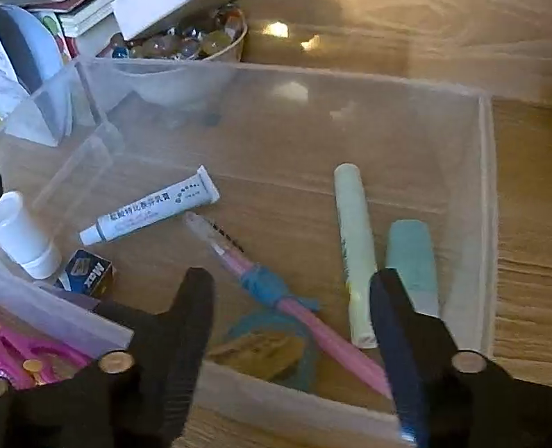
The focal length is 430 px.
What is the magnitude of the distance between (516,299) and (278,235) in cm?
13.0

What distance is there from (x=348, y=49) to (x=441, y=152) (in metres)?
0.150

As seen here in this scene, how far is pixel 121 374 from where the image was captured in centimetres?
7.5

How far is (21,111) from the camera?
0.217 metres

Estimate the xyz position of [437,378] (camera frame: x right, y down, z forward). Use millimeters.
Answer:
(31, 31, 76)

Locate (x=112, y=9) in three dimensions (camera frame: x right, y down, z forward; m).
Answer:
(-0.127, -0.160, 0.280)

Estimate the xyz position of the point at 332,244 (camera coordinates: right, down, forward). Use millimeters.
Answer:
(30, 11, 224)

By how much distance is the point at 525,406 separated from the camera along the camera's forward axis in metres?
0.069

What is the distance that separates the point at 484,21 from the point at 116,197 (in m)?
0.284

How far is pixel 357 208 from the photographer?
0.220 m

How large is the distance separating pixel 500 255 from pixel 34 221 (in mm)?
249

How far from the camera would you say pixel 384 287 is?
0.349 ft

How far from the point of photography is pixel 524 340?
0.174 metres

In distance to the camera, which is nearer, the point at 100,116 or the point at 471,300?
the point at 471,300

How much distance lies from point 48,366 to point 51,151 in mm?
141

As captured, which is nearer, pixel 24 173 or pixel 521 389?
pixel 521 389

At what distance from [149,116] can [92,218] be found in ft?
0.267

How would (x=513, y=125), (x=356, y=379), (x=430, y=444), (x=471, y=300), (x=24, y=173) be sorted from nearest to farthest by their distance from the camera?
(x=430, y=444), (x=471, y=300), (x=356, y=379), (x=24, y=173), (x=513, y=125)

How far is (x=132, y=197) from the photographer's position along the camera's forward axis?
266 millimetres

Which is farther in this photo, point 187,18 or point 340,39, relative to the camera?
point 340,39

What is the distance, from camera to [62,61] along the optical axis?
291 millimetres

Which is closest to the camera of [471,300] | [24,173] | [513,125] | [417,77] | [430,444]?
[430,444]

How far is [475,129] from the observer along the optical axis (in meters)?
0.177
